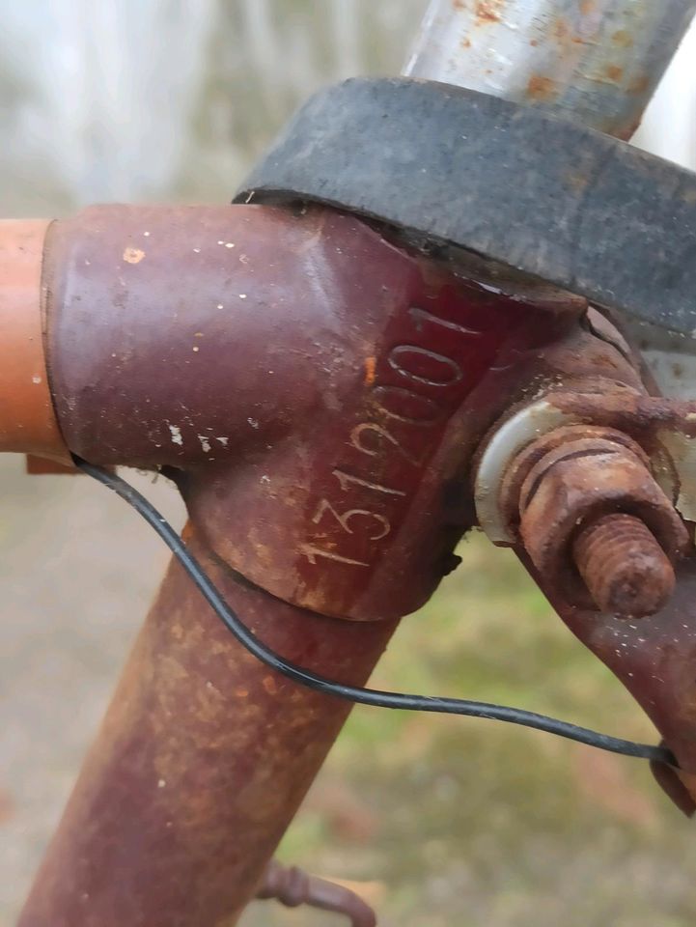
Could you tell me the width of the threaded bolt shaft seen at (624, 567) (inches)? 0.3in
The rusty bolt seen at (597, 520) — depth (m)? 0.143m
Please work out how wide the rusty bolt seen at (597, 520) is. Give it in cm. 1.6cm
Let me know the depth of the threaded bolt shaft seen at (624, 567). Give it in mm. 138mm
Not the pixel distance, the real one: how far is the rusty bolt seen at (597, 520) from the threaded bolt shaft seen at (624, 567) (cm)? 0.7cm
